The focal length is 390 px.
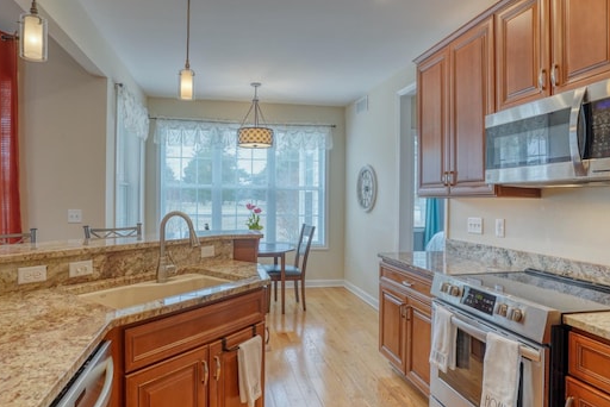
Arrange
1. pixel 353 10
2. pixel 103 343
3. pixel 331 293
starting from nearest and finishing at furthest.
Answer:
pixel 103 343 → pixel 353 10 → pixel 331 293

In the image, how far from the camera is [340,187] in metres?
6.08

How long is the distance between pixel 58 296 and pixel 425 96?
2680 mm

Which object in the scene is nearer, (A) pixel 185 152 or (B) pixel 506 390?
(B) pixel 506 390

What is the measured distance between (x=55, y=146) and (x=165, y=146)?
2140 millimetres

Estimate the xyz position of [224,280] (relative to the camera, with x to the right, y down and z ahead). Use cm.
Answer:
(-44, 42, 215)

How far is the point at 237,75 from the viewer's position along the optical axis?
447 centimetres

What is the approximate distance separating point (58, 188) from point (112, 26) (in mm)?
1497

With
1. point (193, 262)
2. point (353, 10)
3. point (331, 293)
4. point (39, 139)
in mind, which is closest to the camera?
point (193, 262)

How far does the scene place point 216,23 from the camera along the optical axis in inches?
121

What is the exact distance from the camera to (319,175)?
19.9ft

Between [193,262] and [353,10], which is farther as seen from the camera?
[353,10]

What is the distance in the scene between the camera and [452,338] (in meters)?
2.12

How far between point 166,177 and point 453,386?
15.0 ft

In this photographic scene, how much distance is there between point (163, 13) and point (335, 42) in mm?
1463

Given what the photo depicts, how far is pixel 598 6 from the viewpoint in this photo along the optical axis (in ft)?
5.71

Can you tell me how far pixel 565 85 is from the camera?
1.90m

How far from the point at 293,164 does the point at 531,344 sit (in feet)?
15.2

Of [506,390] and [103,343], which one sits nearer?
[103,343]

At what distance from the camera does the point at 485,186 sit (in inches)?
96.1

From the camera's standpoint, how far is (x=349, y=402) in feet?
8.73

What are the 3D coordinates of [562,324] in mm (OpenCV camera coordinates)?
(997, 467, 1586)

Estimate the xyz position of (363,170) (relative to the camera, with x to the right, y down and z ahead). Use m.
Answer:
(0.78, -0.44, 5.32)
